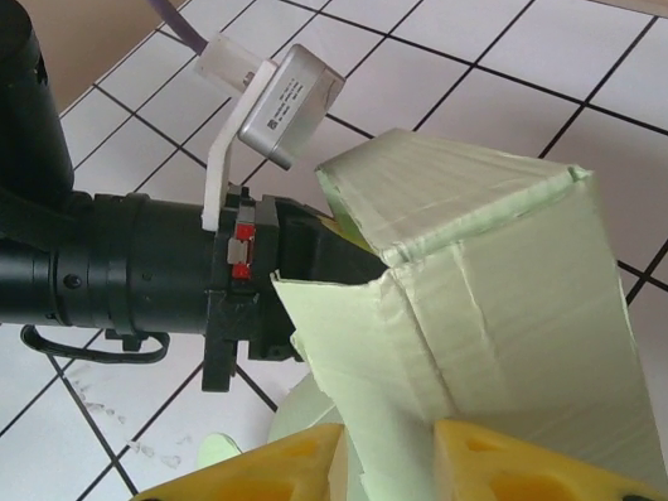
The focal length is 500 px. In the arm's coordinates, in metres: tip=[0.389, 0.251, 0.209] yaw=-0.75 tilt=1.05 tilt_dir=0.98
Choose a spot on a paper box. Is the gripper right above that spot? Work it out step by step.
Paper box: pixel (492, 324)
Going straight down, the gripper lands at: (404, 460)
Offset right in the image: about 0.023 m
Offset up in the image: about 0.018 m
Image right, in the arm's axes = (cos(yaw), sin(yaw)) = (cos(-0.75), sin(-0.75)) = (0.732, -0.682)
Image up, in the arm's axes = (-sin(yaw), cos(yaw)) = (0.682, 0.732)
Move = offset right * image right + offset up * image up = 0.023 * (0.732, -0.682) + 0.018 * (0.682, 0.732) = (0.029, -0.003) m
New position = tip + move = (0.389, 0.251) + (0.029, -0.003) = (0.418, 0.248) m
Length of the move = sqrt(0.029^2 + (-0.003)^2) = 0.029 m
Lined up (within 0.02 m)? 0.029 >= 0.02, so no
